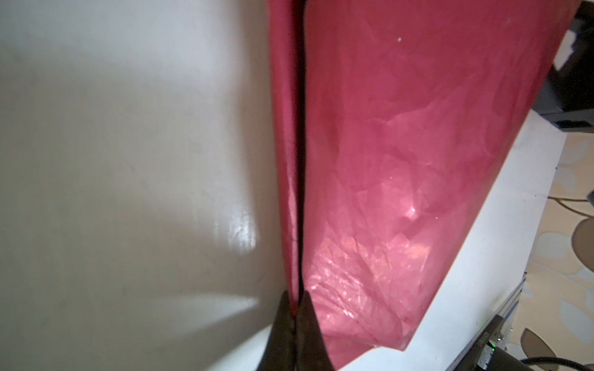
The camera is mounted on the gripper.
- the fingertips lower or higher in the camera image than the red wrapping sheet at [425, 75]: lower
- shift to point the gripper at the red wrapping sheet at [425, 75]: right 5.3cm, up 8.7cm
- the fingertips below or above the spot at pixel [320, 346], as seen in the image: above
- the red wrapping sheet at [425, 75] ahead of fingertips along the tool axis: 3.1cm
